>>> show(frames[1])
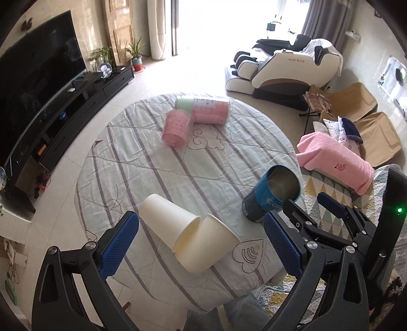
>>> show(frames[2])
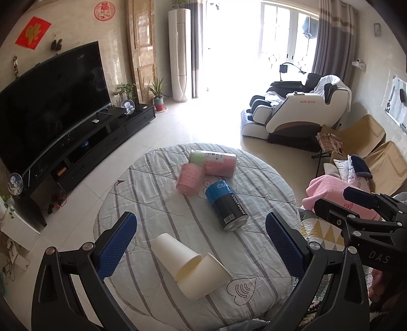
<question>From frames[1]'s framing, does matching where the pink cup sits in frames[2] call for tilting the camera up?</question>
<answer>yes</answer>
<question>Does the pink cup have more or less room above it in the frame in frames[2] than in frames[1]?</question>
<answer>more</answer>
